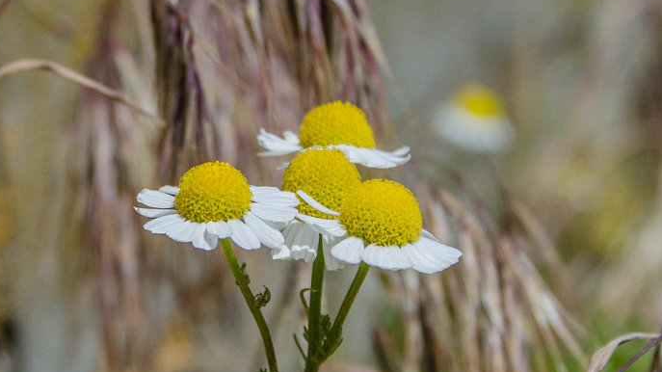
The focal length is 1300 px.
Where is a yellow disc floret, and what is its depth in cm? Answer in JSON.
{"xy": [383, 214], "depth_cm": 14.6}
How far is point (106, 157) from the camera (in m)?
0.222
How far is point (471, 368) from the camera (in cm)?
20.1
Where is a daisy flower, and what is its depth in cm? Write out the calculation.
Position in the image: (218, 208)
Opposite edges: (135, 208), (295, 214)
Span in pixels = √((295 - 135)² + (214 - 208)²) = 160 px
True span ≈ 1.8 cm
Depth = focal length · true span / span in pixels = 1300 · 1.8 / 160 = 14.6 cm
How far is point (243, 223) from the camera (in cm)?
14.5
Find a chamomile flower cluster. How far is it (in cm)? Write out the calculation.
Position in the image: (306, 202)
Opposite edges: (139, 194), (459, 252)
Span in pixels = √((459 - 139)² + (252 - 194)²) = 325 px
True span ≈ 3.7 cm
Depth = focal length · true span / span in pixels = 1300 · 3.7 / 325 = 14.8 cm
